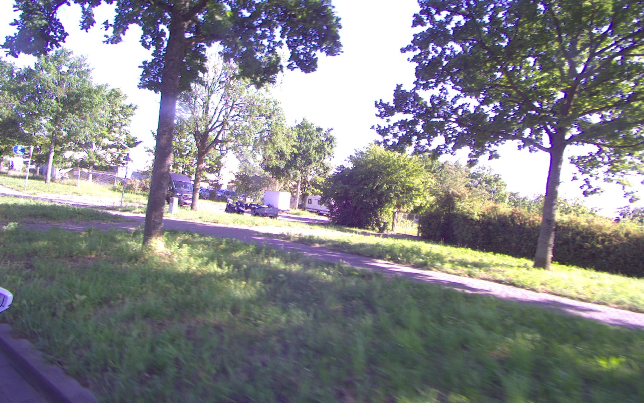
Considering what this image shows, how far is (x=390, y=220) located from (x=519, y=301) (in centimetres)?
1757

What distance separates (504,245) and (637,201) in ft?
22.1

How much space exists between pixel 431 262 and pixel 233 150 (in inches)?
485

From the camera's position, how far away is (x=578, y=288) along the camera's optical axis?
7.46 m

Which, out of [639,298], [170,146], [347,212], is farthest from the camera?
[347,212]

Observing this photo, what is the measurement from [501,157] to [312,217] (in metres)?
29.8

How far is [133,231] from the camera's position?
8.73 meters

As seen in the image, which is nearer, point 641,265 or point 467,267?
point 467,267

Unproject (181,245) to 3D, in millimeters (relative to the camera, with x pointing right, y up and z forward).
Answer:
(-2979, -719, 6953)

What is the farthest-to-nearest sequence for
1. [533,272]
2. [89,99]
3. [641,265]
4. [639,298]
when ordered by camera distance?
[89,99]
[641,265]
[533,272]
[639,298]

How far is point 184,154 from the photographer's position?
3758cm

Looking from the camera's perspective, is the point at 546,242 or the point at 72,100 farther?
the point at 72,100

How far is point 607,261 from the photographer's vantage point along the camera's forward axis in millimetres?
13388

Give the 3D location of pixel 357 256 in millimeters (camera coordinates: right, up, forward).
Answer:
(925, -1211, 9158)

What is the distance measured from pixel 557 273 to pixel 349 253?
5.75m

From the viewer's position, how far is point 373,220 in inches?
879

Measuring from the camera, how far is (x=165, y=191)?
5.97 m

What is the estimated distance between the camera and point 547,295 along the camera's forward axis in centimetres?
688

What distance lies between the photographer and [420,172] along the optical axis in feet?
68.5

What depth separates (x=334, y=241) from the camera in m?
11.1

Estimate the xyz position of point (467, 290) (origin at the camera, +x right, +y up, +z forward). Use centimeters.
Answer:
(284, -151, 652)

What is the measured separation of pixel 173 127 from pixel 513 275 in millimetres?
8203
